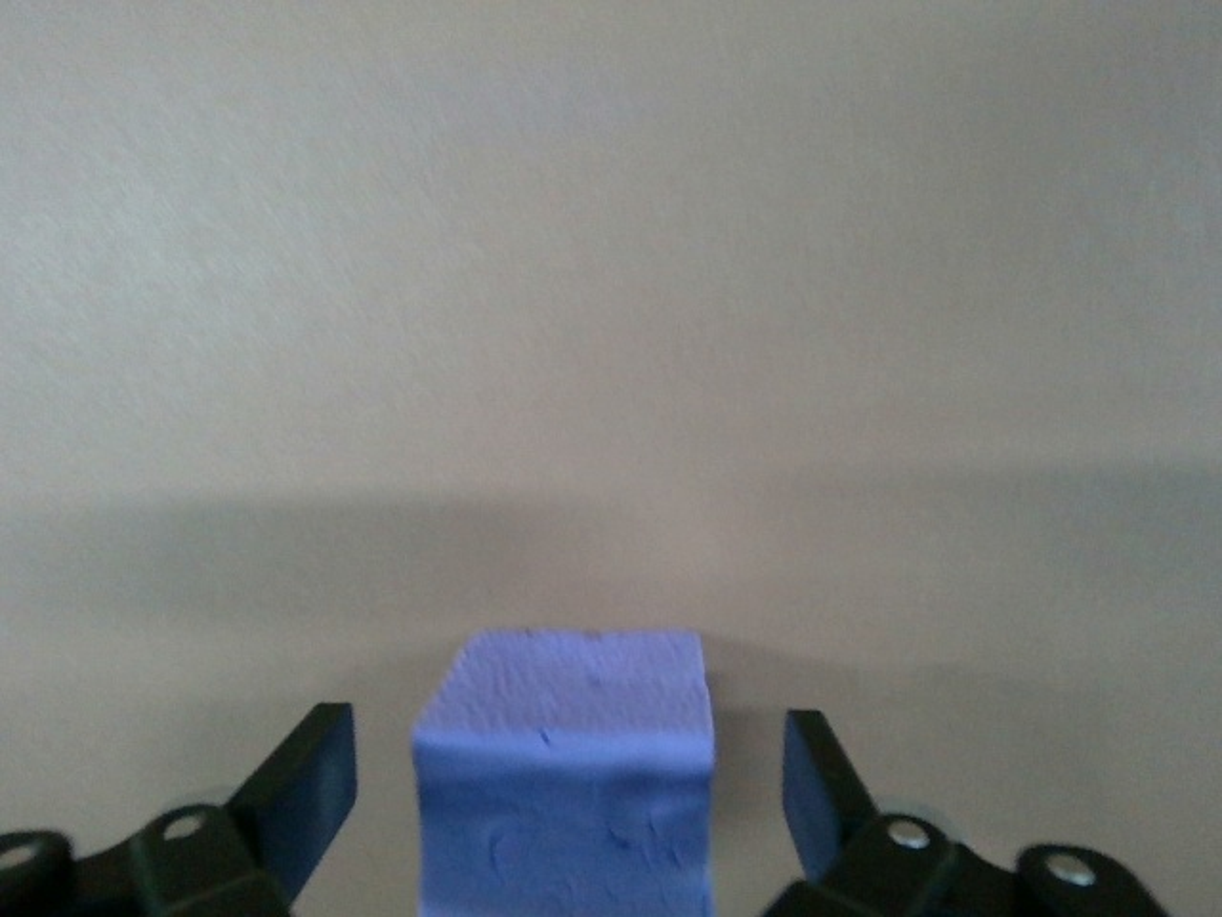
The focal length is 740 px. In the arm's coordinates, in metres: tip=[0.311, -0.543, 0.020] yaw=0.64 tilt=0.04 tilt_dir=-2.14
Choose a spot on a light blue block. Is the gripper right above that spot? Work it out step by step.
Light blue block: at (562, 744)
Going straight down, the gripper lands at: (570, 746)
Error right in the image ≈ 0.004 m
Error up in the image ≈ 0.018 m
Image right, in the arm's axes = (cos(yaw), sin(yaw)) = (cos(0.64), sin(0.64)) = (0.802, 0.597)
Image up, in the arm's axes = (-sin(yaw), cos(yaw)) = (-0.597, 0.802)
Move = error right × image right + error up × image up = 0.004 × (0.802, 0.597) + 0.018 × (-0.597, 0.802) = (-0.008, 0.017) m
Target = tip + move = (0.311, -0.543) + (-0.008, 0.017) = (0.303, -0.526) m
Distance to move = √((-0.008)² + 0.017²) = 0.019 m
Lined up (within 0.02 m)? 0.019 < 0.02, so yes
